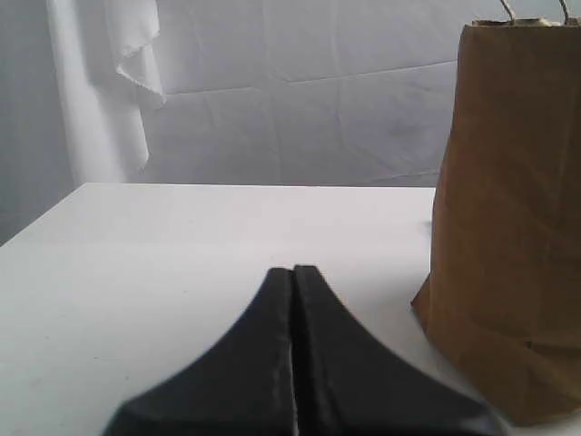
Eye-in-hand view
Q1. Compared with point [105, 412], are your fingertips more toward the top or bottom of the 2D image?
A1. top

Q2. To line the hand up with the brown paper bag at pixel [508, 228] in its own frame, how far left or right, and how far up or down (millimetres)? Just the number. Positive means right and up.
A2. [133, -43]

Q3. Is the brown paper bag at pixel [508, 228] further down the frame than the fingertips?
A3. no

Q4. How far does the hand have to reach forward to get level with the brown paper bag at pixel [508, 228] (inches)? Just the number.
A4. 6.0

